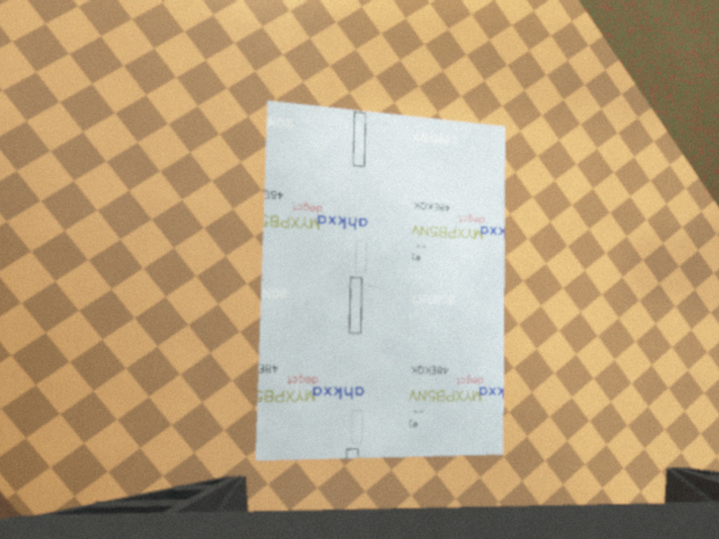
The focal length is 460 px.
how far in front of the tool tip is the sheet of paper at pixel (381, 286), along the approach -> about 29.9cm
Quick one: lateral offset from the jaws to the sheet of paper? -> left 3.2cm
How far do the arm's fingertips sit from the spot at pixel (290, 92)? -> about 38.6cm
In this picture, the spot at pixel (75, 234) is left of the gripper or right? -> left
